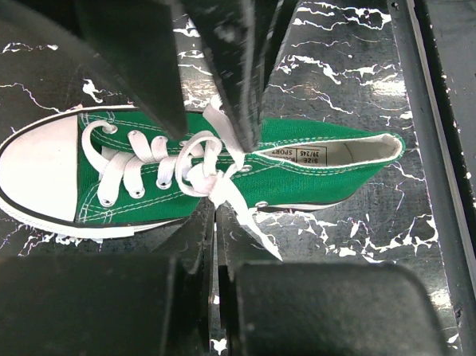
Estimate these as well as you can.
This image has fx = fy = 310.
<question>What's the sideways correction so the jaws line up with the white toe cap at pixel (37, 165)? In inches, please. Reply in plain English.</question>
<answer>From here, 4.4 inches to the left.</answer>
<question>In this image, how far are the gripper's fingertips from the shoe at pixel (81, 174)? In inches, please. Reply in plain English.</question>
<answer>Distance is 3.7 inches.</answer>
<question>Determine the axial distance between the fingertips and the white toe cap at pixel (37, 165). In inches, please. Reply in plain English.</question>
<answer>1.6 inches ahead.</answer>
